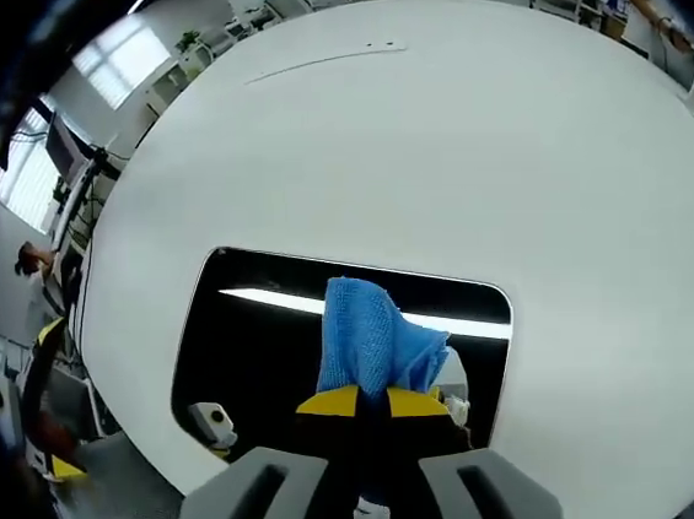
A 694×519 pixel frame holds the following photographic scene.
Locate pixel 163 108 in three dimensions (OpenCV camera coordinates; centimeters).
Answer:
(-288.7, -240.9, 276.9)

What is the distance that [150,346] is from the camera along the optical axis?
195 mm

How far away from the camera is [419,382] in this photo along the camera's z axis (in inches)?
4.13

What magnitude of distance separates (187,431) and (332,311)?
6.63 inches

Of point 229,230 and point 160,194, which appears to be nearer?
point 229,230

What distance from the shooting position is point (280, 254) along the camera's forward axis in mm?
179

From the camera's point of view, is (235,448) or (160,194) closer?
(235,448)

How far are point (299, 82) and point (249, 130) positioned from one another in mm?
109

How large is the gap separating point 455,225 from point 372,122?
5.27 inches

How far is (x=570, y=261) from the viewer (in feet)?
0.40

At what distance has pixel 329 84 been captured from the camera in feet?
0.91

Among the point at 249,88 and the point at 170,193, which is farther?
the point at 249,88

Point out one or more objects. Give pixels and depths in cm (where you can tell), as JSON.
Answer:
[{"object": "bunched blue mesh cleaning cloth", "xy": [371, 342]}, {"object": "large white oval table", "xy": [442, 146], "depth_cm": 18.6}]

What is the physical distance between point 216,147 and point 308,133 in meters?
0.15

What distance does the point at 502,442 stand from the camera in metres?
0.10

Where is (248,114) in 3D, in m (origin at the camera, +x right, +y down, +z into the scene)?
(-0.139, -0.205, 0.304)

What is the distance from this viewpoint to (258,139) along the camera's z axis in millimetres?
263

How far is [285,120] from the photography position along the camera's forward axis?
0.26m
